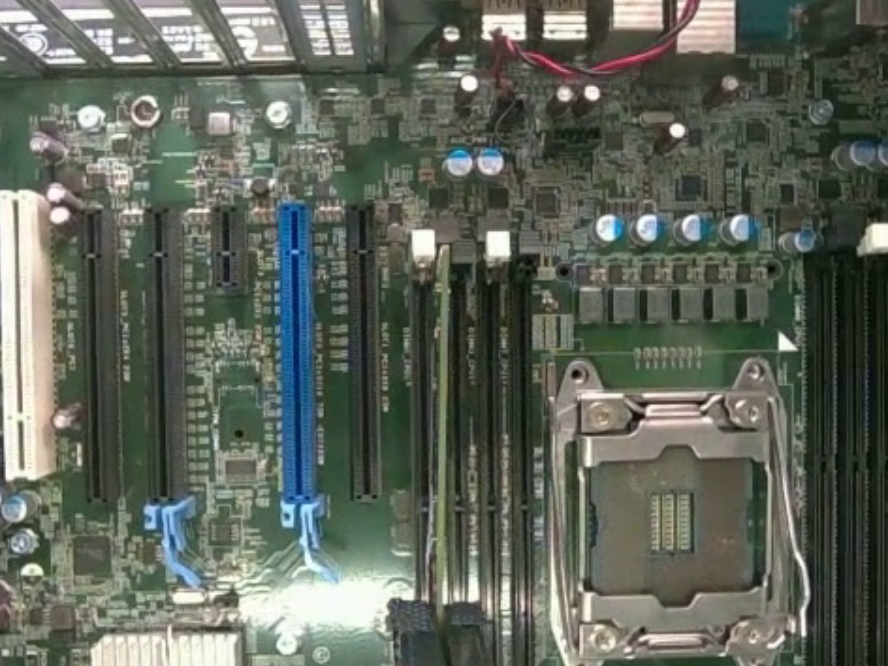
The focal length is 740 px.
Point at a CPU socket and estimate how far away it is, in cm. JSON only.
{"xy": [676, 557], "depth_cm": 23.2}
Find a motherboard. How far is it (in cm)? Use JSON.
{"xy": [416, 326], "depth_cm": 23.1}
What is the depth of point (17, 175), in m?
0.23
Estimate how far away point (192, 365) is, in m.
0.23
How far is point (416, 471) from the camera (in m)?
0.23
